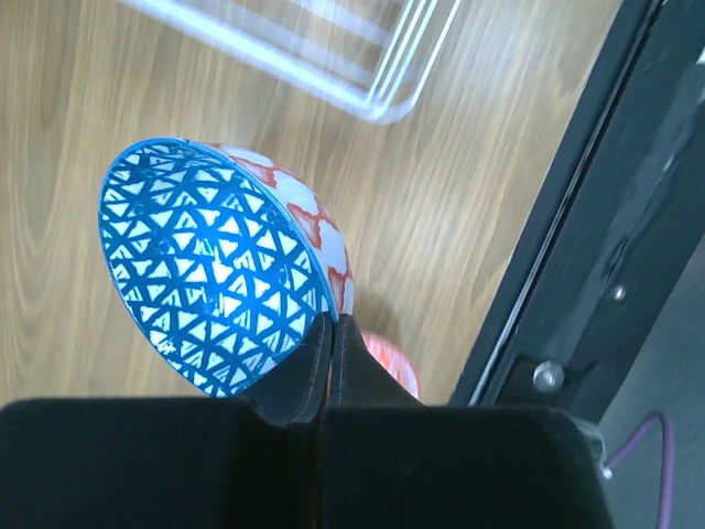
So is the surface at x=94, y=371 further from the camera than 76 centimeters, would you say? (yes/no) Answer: no
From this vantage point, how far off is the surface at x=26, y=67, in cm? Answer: 32.1 centimeters
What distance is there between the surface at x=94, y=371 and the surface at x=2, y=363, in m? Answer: 0.081 meters
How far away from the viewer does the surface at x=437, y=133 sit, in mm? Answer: 346 millimeters
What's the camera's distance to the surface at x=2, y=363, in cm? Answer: 39.0 centimeters
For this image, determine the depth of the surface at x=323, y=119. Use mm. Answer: 340 millimeters
